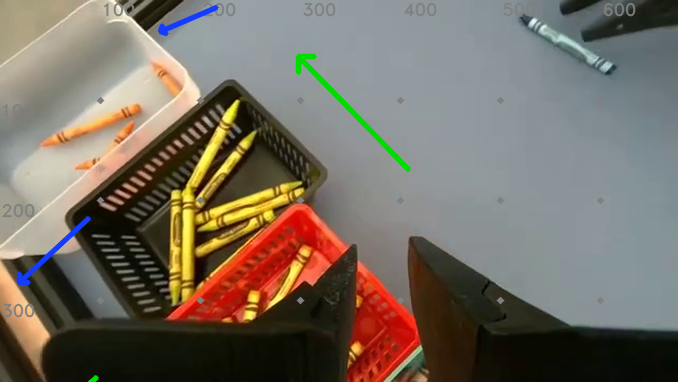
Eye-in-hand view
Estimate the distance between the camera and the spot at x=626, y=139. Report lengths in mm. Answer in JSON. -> {"answer_mm": 273}
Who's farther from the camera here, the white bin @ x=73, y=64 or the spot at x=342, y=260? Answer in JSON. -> {"answer": "white bin @ x=73, y=64"}
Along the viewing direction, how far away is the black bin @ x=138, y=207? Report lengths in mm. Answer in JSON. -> {"answer_mm": 269}
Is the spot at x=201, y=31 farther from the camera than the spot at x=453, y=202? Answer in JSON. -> {"answer": true}
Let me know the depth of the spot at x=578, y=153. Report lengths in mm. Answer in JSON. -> {"answer_mm": 273}
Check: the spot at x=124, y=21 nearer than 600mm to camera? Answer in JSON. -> {"answer": true}
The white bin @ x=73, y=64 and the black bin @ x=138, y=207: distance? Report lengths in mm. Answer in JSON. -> {"answer_mm": 144}
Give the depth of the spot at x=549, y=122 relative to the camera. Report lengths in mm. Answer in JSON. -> {"answer_mm": 282}
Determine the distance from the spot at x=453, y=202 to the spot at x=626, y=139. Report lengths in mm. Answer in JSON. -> {"answer_mm": 149}
